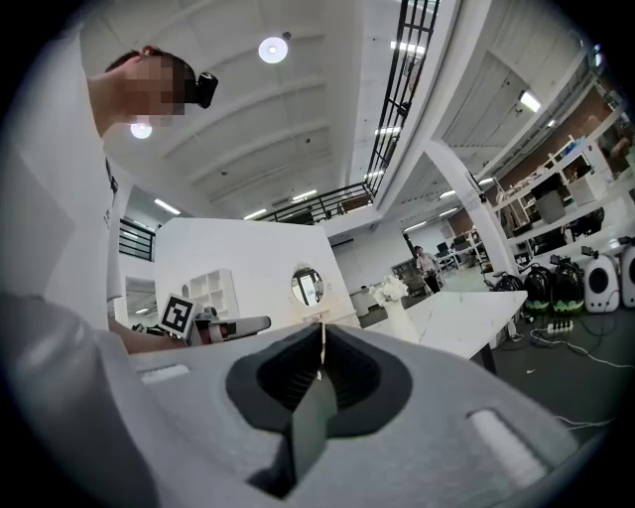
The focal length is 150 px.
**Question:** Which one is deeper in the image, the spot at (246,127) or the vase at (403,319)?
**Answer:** the spot at (246,127)

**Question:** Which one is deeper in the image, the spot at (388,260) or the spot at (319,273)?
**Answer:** the spot at (388,260)

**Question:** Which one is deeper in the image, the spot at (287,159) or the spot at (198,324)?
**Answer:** the spot at (287,159)

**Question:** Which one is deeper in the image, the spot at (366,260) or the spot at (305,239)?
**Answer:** the spot at (366,260)

